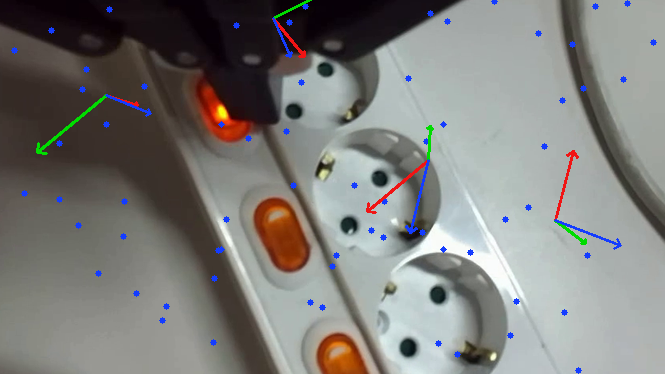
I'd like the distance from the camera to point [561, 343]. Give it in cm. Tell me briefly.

21.5 centimeters, roughly.

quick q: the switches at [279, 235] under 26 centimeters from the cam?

yes

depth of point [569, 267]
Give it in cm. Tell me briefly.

Point [569, 267] sits about 22.2 centimeters away.

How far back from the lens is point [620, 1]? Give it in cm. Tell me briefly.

About 25.4 centimeters.

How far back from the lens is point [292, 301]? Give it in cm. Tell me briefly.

17.3 centimeters or so.

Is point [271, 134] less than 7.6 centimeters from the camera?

no

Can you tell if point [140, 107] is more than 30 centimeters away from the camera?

no

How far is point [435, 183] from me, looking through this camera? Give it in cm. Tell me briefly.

18.8 centimeters or so.

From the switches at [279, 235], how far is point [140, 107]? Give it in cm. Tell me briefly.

Around 7.4 centimeters.

